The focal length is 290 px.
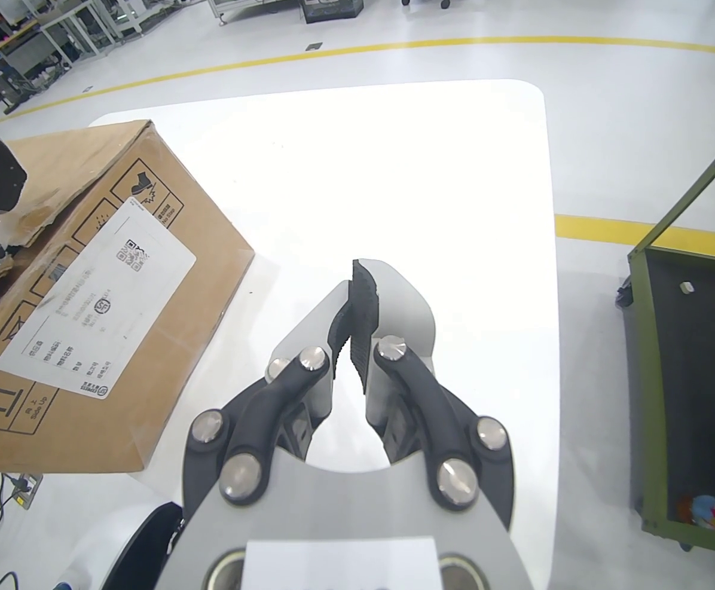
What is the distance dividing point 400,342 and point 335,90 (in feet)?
1.737

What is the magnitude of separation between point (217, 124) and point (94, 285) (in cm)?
44.3

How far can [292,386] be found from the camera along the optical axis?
0.255 feet

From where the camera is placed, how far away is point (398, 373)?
0.265ft

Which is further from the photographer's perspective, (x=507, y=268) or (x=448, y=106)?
(x=448, y=106)

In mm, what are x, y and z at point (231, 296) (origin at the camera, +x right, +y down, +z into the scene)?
(-138, 2, 311)

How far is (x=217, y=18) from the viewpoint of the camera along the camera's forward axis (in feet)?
9.515

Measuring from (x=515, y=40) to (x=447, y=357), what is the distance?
229.7 centimetres

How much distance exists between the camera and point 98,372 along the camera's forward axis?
19.8cm

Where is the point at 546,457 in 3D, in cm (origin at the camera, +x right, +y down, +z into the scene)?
(12.9, 11.2, 19.3)

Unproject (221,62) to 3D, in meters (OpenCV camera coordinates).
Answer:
(-1.148, -1.947, 2.224)

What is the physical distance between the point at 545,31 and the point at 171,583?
2.608m

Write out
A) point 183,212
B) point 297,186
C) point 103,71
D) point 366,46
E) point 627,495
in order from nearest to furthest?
point 183,212 < point 297,186 < point 627,495 < point 366,46 < point 103,71

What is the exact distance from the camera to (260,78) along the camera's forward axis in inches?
76.01

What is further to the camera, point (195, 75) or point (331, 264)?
point (195, 75)

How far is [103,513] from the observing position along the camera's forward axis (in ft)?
0.771

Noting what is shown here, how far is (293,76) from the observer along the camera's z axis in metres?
1.848

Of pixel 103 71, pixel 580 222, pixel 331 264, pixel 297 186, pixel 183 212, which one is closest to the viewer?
pixel 183 212

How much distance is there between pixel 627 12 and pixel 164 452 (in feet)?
10.371

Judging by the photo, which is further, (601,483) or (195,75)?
(195,75)

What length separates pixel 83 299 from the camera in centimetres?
18.0

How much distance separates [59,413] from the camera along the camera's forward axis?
6.96 inches

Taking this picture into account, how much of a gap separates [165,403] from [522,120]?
51.1cm
